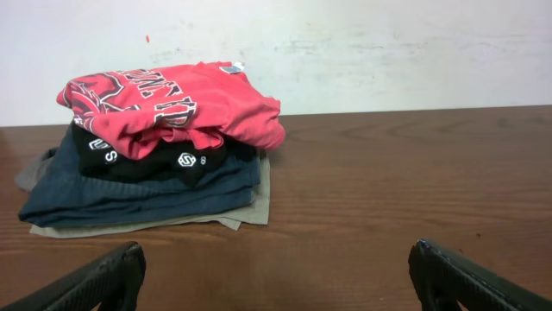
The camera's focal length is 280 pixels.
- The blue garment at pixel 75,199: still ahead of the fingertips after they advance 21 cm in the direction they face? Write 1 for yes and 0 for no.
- 0
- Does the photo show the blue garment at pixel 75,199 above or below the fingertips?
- Above.
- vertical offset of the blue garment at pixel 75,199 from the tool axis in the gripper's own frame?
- 9.3 cm down.
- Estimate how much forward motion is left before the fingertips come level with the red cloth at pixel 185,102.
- 23.4 cm.
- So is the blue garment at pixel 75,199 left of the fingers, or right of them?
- Left.
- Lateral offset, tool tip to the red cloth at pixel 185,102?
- 10.3 cm to the left.
